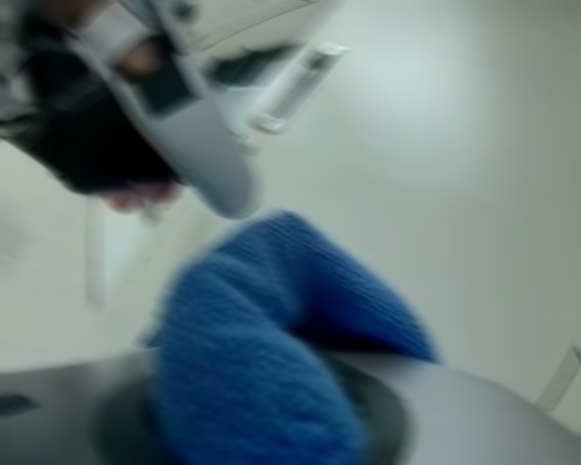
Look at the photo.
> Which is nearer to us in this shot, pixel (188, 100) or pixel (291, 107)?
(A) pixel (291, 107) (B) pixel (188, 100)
B
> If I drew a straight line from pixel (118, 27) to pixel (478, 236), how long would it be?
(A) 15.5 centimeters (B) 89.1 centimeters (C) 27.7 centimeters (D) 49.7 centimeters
A
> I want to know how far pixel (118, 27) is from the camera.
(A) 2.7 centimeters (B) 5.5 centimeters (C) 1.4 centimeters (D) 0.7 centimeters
B
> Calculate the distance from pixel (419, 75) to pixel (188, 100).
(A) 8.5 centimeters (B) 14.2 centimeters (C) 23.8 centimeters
B
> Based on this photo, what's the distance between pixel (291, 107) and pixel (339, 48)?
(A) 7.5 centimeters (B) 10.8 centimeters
A
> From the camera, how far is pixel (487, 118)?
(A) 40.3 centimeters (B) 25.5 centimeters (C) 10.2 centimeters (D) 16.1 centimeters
C
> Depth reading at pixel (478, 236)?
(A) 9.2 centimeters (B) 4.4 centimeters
A
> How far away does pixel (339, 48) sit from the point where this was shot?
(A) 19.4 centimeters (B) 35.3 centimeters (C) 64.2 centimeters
A
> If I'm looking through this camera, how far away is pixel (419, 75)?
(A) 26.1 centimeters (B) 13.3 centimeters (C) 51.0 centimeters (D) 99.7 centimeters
B
